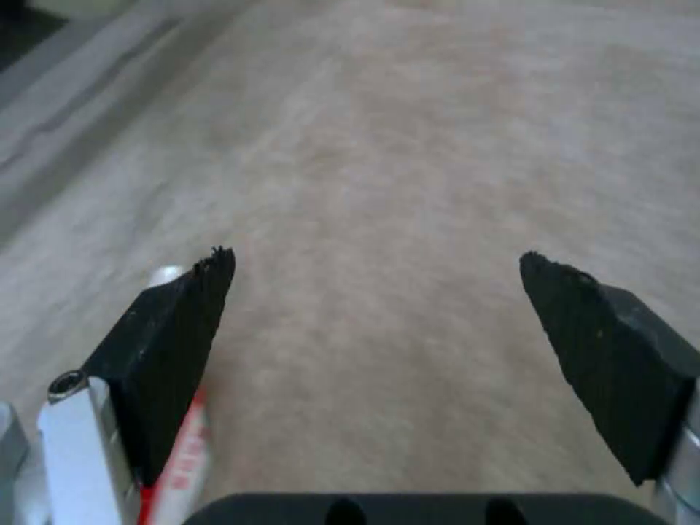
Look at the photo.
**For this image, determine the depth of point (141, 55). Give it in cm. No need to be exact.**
roughly 59 centimeters

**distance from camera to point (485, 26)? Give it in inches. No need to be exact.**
roughly 16 inches

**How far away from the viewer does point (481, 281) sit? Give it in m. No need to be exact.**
roughly 0.26 meters

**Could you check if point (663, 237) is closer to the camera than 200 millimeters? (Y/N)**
N

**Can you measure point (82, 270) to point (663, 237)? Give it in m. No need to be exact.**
roughly 0.50 meters

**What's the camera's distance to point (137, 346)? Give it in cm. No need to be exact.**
roughly 8 centimeters

